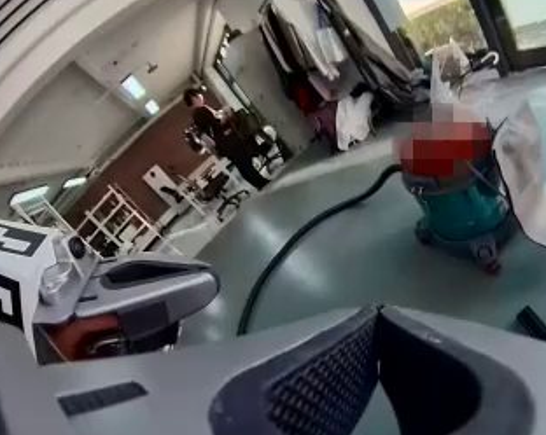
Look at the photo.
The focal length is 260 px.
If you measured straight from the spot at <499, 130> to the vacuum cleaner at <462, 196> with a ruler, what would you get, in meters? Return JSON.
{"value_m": 0.21}
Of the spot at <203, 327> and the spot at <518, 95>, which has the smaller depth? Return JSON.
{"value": "spot at <518, 95>"}
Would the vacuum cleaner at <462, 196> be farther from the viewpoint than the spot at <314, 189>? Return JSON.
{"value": false}
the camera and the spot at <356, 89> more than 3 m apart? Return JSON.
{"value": false}
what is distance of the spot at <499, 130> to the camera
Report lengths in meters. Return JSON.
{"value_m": 0.44}
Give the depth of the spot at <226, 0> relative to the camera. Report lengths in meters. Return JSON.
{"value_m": 3.09}
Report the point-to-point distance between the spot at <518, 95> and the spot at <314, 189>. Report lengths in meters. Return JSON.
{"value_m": 1.59}
